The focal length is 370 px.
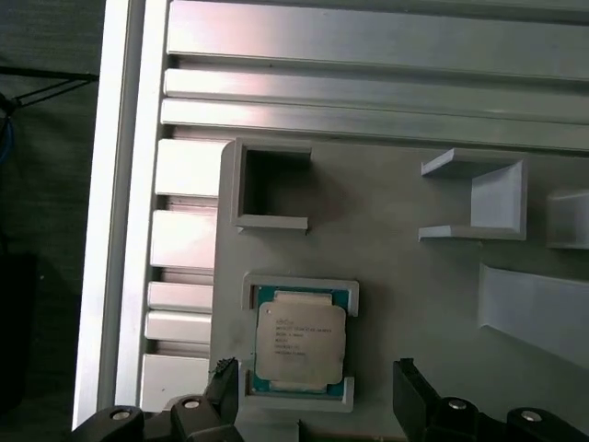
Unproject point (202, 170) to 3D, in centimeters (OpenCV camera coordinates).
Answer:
(-5.0, -3.0, 20.2)

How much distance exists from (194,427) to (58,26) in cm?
135.5

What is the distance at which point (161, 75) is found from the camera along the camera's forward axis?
20.4 centimetres

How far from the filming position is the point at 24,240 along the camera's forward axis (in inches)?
40.87

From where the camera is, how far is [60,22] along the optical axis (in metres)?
1.08

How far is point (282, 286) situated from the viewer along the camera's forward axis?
183mm

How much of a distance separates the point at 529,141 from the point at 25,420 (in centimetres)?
134.6

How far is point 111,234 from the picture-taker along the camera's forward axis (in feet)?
0.66

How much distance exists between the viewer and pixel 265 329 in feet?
0.58

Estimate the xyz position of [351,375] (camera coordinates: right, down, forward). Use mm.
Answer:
(30, 77, 186)

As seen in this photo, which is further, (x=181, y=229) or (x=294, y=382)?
(x=181, y=229)

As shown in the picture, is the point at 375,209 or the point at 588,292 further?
the point at 375,209

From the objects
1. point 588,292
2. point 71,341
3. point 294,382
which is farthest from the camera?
point 71,341

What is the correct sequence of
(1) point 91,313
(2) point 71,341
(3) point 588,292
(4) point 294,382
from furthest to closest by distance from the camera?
1. (2) point 71,341
2. (1) point 91,313
3. (4) point 294,382
4. (3) point 588,292

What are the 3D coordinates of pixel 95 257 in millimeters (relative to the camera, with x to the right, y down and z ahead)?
(-110, 18, 201)

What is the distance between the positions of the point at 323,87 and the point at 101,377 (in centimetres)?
20.3

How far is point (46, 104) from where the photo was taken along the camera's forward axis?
41.68 inches

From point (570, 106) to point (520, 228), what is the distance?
0.10 m

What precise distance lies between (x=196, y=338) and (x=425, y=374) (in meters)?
0.12

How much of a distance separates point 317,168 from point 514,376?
0.499 ft

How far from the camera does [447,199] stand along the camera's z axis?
7.64 inches

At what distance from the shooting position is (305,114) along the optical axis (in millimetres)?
203

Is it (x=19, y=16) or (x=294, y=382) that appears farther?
(x=19, y=16)
